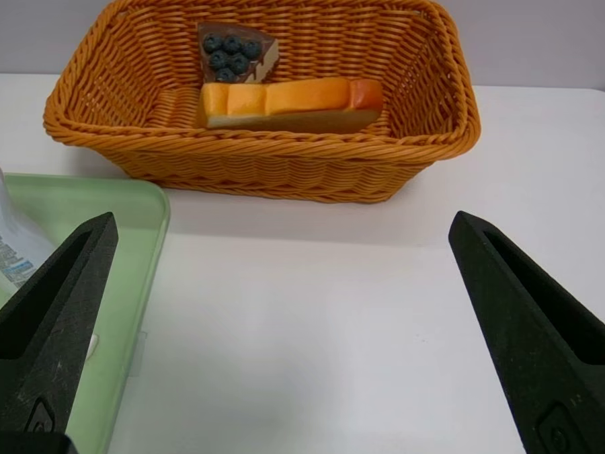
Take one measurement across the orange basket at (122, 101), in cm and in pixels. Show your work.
True size ≈ 29.5 cm
Opposite edges: (47, 101), (474, 101)
Apparent size = 474 − 47 = 427 px
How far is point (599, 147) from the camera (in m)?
0.38
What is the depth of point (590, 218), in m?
0.34
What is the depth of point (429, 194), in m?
0.36
